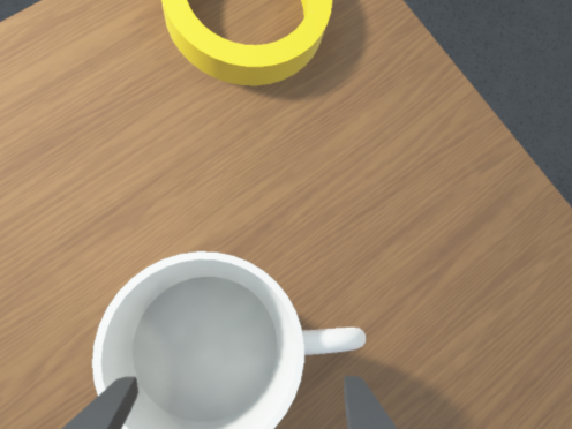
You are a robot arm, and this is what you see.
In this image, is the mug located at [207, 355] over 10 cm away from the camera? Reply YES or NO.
YES.
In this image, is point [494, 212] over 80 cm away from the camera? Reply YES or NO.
NO.
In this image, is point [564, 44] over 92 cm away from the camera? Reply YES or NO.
YES.
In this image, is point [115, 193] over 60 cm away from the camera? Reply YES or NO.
NO.
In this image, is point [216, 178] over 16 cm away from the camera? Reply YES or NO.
YES.
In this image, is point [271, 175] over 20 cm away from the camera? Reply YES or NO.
YES.
